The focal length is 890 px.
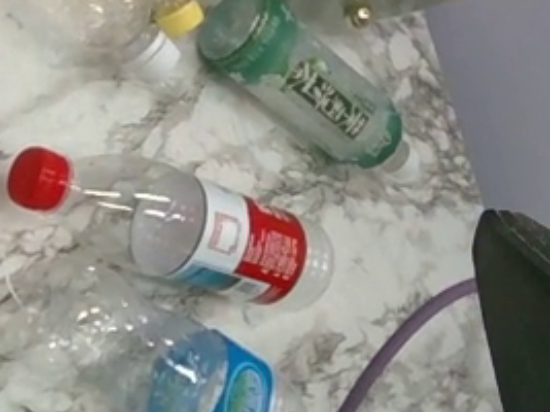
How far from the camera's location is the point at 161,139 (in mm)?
584

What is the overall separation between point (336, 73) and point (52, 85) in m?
0.221

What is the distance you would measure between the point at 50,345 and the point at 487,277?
14.70 inches

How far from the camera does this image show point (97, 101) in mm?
548

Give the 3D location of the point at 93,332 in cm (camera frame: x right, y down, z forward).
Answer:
(-10.2, 7.0, 50.8)

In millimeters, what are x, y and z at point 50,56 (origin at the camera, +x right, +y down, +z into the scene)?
(-134, -90, 526)

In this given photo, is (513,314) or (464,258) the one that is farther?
(464,258)

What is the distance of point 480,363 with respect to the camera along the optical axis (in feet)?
2.733

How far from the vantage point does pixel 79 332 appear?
499mm

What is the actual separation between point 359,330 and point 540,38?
388 mm

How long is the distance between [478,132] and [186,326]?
0.499 m

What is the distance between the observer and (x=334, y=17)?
710mm

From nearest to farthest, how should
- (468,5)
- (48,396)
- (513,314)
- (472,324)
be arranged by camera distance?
(513,314) → (48,396) → (472,324) → (468,5)

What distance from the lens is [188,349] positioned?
1.706 ft

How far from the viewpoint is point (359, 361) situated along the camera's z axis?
2.276ft

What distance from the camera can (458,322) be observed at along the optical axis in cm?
82.1

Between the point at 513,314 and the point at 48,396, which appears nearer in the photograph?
the point at 513,314

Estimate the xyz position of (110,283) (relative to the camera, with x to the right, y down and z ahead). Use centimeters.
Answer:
(-9.6, 4.4, 52.5)

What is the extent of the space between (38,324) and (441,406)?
1.328ft

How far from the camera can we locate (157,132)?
0.583 m

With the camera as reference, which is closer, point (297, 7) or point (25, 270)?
point (25, 270)

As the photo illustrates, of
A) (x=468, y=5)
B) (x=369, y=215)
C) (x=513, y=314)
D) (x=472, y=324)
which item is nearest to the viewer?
(x=513, y=314)

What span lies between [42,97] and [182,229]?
0.113 metres
